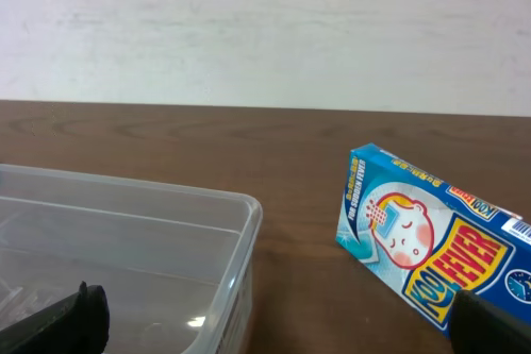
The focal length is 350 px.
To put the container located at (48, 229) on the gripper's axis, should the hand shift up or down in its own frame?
down
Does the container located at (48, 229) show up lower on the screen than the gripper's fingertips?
no
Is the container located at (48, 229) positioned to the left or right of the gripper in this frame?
left
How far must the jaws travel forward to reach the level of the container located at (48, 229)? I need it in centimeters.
19.7 centimetres
